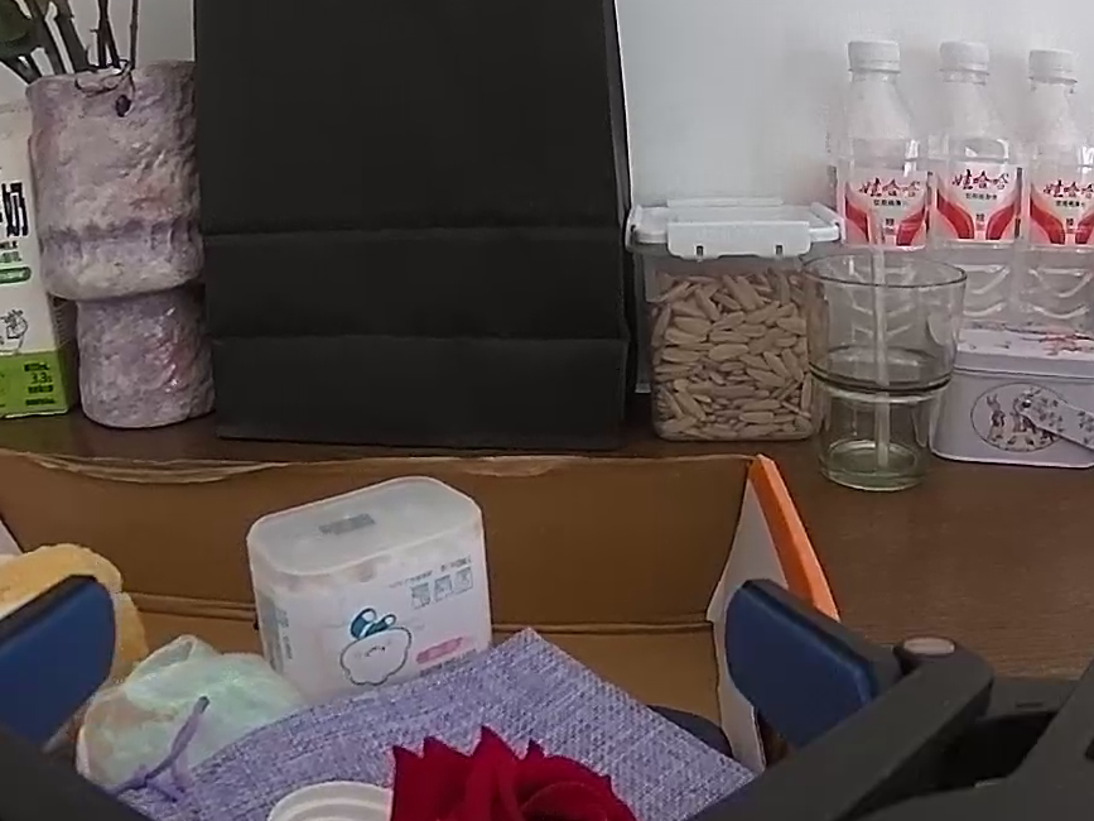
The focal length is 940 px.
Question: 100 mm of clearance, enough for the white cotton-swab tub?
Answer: yes

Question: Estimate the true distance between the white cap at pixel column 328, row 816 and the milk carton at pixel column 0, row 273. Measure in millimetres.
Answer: About 555 mm.

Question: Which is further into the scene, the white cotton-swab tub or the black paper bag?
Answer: The black paper bag is the more distant one.

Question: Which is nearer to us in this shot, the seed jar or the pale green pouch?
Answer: The closer one is the pale green pouch.

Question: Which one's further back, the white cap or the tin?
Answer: The tin is the more distant one.

